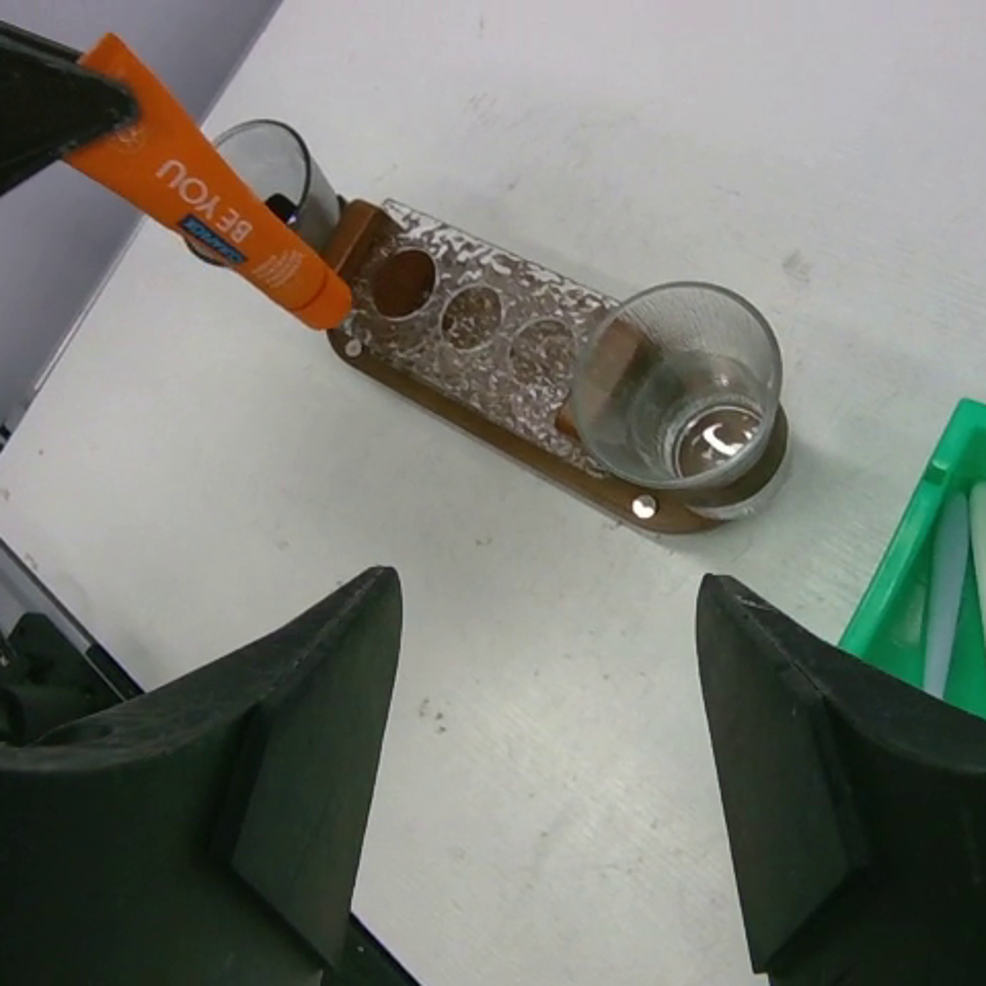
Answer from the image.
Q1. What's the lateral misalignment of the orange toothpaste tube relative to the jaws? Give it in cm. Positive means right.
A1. -14.6

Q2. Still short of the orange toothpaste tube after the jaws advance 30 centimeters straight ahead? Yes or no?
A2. No.

